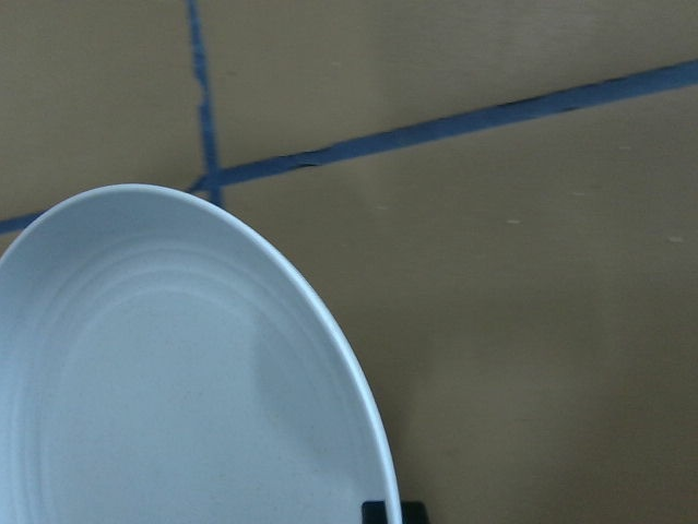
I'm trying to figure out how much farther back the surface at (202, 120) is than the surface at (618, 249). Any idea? The additional distance from the camera to the surface at (202, 120), beyond the surface at (618, 249), is 78 mm.
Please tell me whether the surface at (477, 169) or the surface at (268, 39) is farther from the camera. In terms of distance to the camera, between the surface at (477, 169) and the surface at (268, 39) the larger belongs to the surface at (268, 39).
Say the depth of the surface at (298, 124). The surface at (298, 124) sits 274 mm from the camera.
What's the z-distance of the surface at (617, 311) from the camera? The distance from the camera to the surface at (617, 311) is 216 mm.
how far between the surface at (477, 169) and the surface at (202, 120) The surface at (202, 120) lies at a distance from the surface at (477, 169) of about 162 mm.
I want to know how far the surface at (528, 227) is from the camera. The z-distance from the camera to the surface at (528, 227) is 231 mm.
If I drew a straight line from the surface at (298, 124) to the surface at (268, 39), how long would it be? Going straight from the surface at (298, 124) to the surface at (268, 39) covers 53 mm.
